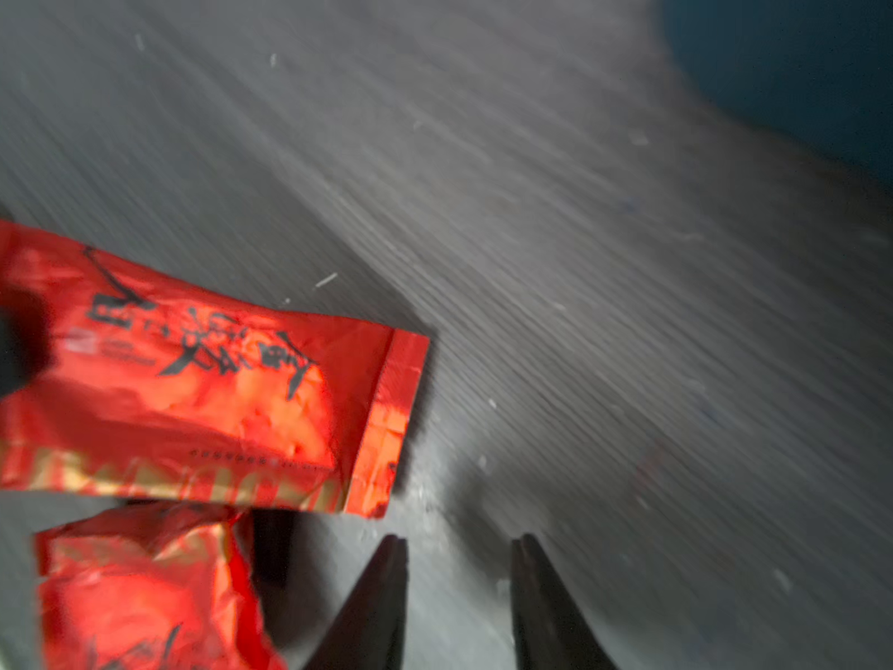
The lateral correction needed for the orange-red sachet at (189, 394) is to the left.
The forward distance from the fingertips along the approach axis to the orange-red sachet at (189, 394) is 0.009 metres.
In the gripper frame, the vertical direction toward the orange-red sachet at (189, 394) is up.
